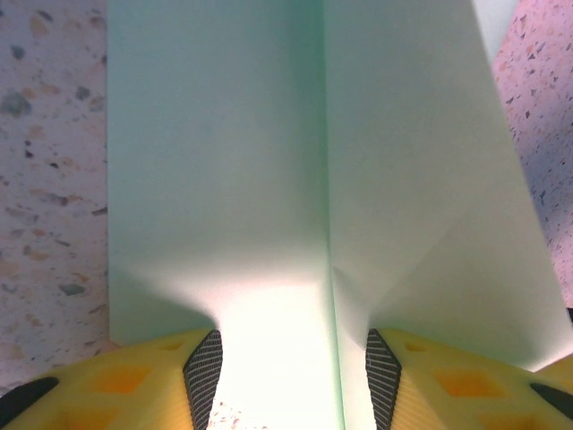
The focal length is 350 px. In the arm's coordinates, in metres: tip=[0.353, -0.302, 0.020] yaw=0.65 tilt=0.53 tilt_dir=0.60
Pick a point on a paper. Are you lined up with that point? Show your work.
Paper: pixel (224, 152)
Where the gripper would land: (275, 320)
Error right in the picture ≈ -0.010 m
Error up in the picture ≈ 0.051 m
Picture right, in the arm's axes = (cos(yaw), sin(yaw)) = (cos(0.65), sin(0.65)) = (0.796, 0.605)
Picture up, in the arm's axes = (-sin(yaw), cos(yaw)) = (-0.605, 0.796)
Move = error right × picture right + error up × picture up = -0.010 × (0.796, 0.605) + 0.051 × (-0.605, 0.796) = (-0.039, 0.035) m
Goal = tip + move = (0.353, -0.302) + (-0.039, 0.035) = (0.314, -0.267) m
Length of the move = √((-0.039)² + 0.035²) = 0.052 m
Lined up (within 0.02 m)? 0.052 ≥ 0.02, so no
